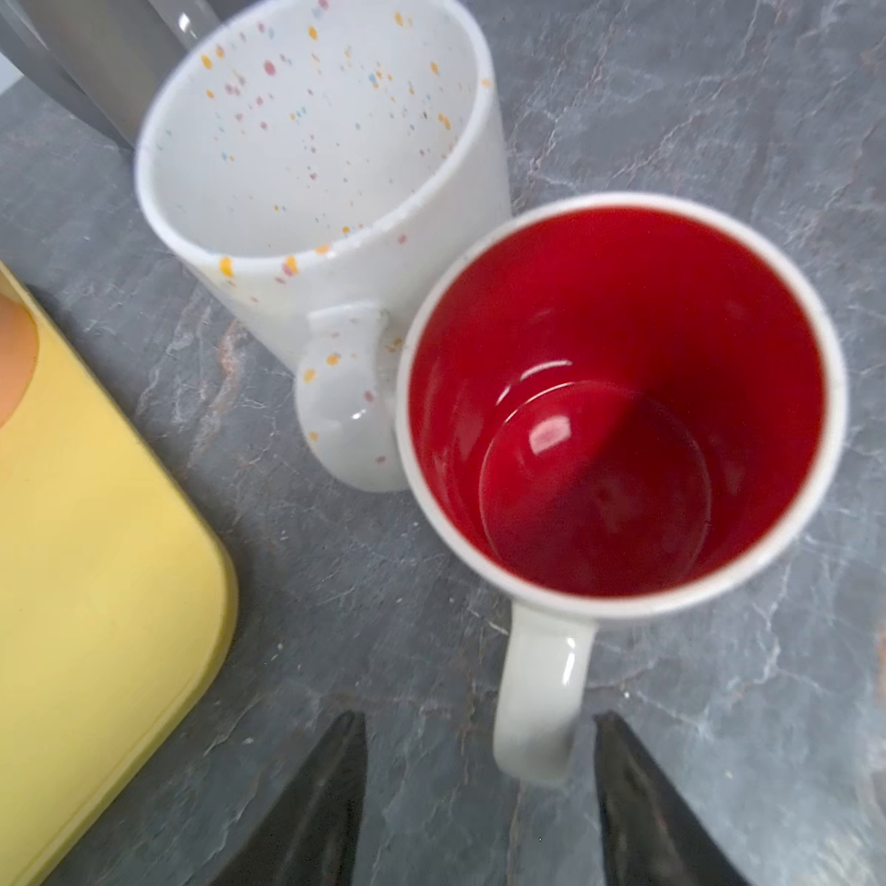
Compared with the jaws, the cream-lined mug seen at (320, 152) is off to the left.
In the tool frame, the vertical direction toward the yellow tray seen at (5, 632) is down.
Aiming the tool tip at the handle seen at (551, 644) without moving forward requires 1.4 centimetres right and 1.7 centimetres up.
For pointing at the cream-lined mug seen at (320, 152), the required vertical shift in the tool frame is up.
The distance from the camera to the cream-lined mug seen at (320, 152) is 16.6 centimetres.
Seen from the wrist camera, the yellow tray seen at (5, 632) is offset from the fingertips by 17.9 centimetres left.
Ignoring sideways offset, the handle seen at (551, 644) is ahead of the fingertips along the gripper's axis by 0.6 centimetres.
